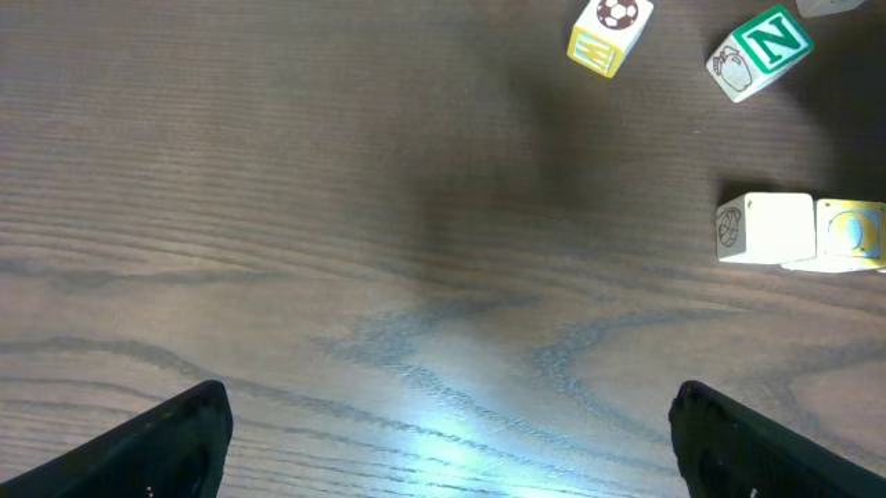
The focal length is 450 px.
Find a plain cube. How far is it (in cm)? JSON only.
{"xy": [764, 220], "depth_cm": 20.8}
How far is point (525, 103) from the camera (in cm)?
26.1
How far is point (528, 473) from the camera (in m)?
0.233
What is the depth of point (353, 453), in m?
0.245
